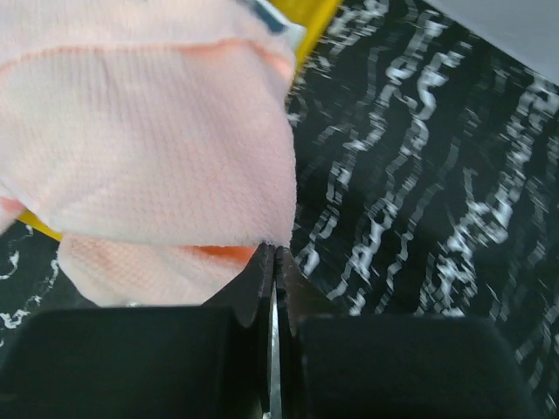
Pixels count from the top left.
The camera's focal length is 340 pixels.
1. Which is further into the scene, pixel (361,202) or the plain pink towel at (148,148)?
pixel (361,202)
2. If you measured straight from pixel (361,202) to the plain pink towel at (148,148) with a ruler, what would you get?
0.261 m
3. which is nearer, pixel (116,340) or pixel (306,85)
pixel (116,340)
4. Checking: how far is pixel (222,48) from my camera right now?
0.200 m
